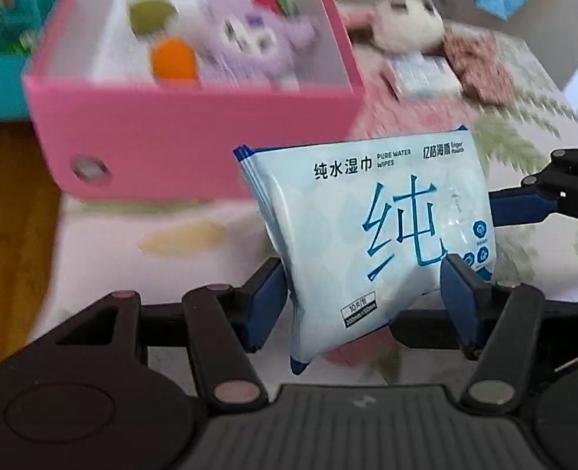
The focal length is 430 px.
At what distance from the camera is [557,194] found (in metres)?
0.18

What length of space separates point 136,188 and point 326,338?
0.619 feet

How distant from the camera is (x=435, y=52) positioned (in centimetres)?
43.6

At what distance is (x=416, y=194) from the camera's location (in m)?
0.16

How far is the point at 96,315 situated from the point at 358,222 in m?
0.09

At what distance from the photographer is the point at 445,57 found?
0.43m

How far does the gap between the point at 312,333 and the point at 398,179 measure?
63mm

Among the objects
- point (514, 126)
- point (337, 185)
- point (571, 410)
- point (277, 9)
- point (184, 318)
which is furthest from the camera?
point (514, 126)

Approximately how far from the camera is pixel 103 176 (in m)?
0.27

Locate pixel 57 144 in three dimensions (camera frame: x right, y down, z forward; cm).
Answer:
(-14.3, -4.8, 23.4)

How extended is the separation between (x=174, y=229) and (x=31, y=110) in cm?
12.7

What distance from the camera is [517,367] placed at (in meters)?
0.07

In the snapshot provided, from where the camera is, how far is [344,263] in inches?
5.68

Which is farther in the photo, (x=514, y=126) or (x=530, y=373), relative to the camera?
(x=514, y=126)

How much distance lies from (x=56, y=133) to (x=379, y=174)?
0.626 feet

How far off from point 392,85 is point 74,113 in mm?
306

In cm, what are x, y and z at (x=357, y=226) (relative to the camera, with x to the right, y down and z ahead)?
(2.3, -0.3, 14.6)

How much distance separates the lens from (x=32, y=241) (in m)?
0.95

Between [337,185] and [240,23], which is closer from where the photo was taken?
[337,185]

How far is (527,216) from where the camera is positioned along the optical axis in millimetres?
194

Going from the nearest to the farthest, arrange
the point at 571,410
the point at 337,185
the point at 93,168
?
the point at 571,410, the point at 337,185, the point at 93,168

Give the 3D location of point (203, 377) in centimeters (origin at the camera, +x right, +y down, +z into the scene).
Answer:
(-1.6, 2.5, 7.3)

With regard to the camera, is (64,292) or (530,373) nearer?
(530,373)
